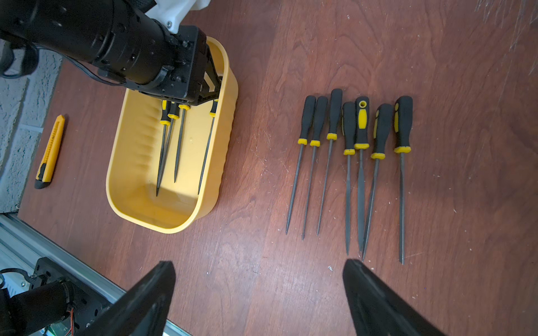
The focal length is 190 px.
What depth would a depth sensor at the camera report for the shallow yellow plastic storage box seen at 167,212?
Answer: It's about 29 cm away.
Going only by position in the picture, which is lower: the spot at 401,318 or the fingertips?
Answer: In the picture, the spot at 401,318 appears lower than the fingertips.
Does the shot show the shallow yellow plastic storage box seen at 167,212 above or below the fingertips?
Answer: The shallow yellow plastic storage box seen at 167,212 appears above the fingertips in the shot.
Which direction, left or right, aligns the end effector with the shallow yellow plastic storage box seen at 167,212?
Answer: Left, as far as I can tell.
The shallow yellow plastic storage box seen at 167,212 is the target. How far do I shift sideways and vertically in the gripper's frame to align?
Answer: Go 14 cm left and 10 cm down.
